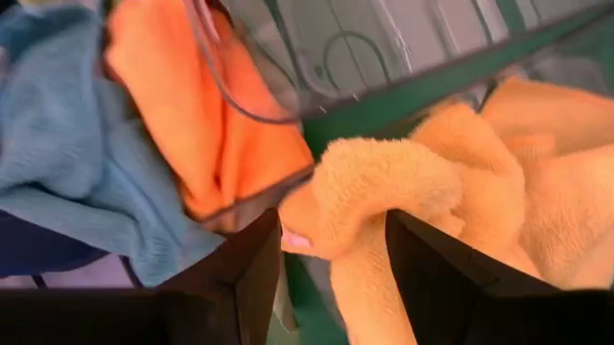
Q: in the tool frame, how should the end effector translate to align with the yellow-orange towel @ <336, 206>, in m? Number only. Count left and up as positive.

+0.001, +0.007

